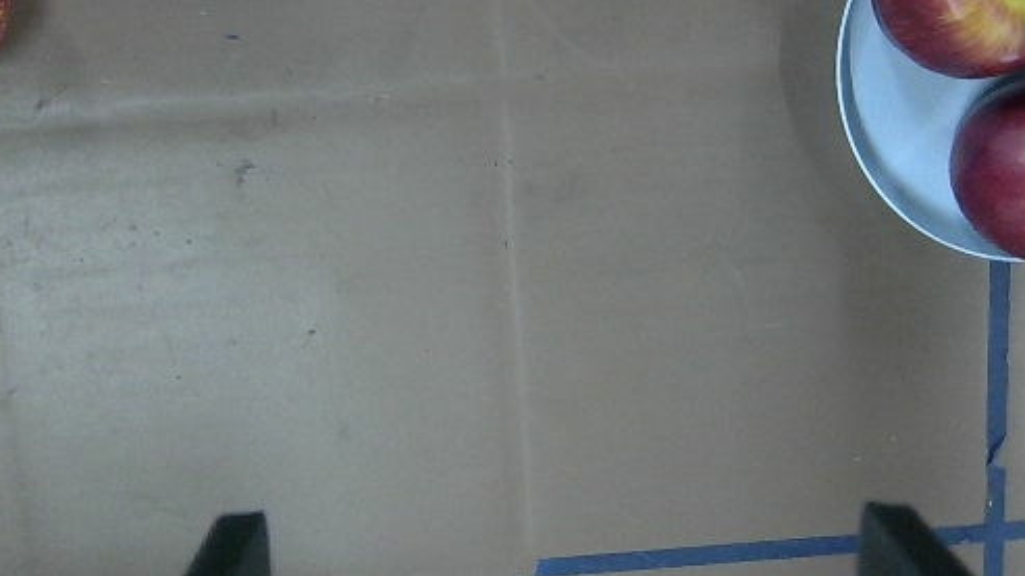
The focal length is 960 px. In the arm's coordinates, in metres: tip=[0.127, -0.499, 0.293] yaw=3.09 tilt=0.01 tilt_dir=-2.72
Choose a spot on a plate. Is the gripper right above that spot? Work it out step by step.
Plate: pixel (901, 109)
Where the gripper would land: (507, 253)
Gap right in the picture ≈ 0.181 m
Gap up in the picture ≈ 0.064 m
Picture right, in the arm's axes = (cos(yaw), sin(yaw)) = (cos(3.09), sin(3.09)) = (-0.999, 0.052)
Picture up, in the arm's axes = (-sin(yaw), cos(yaw)) = (-0.052, -0.999)
Move = gap right · picture right + gap up · picture up = 0.181 · (-0.999, 0.052) + 0.064 · (-0.052, -0.999) = (-0.184, -0.055) m
Target = tip + move = (0.127, -0.499) + (-0.184, -0.055) = (-0.057, -0.554) m
Length of the move = √((-0.184)² + (-0.055)²) = 0.192 m
Lined up (within 0.02 m)? 0.192 ≥ 0.02, so no
